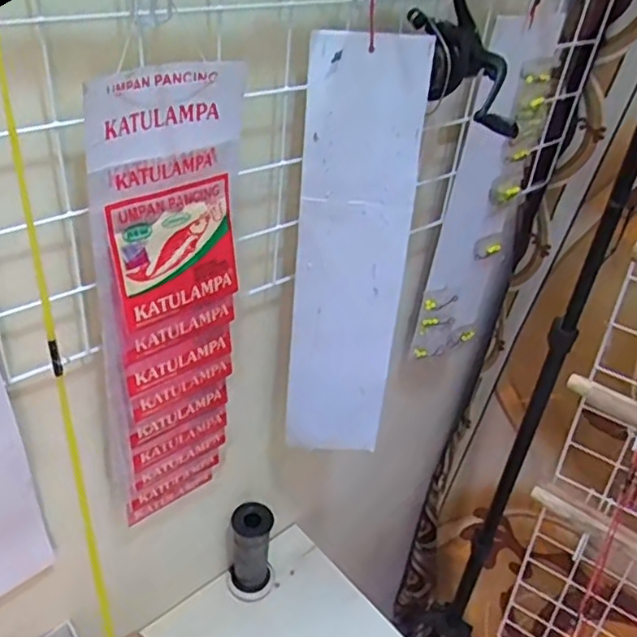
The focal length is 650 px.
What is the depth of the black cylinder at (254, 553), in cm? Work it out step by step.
Edge pixels: (255, 501), (247, 593)
Actual size ≈ 11.3 cm
Apparent size = √((255 - 247)² + (593 - 501)²) = 92 px
Depth = focal length · actual size / apparent size = 650 · 11.3 / 92 = 79.8 cm
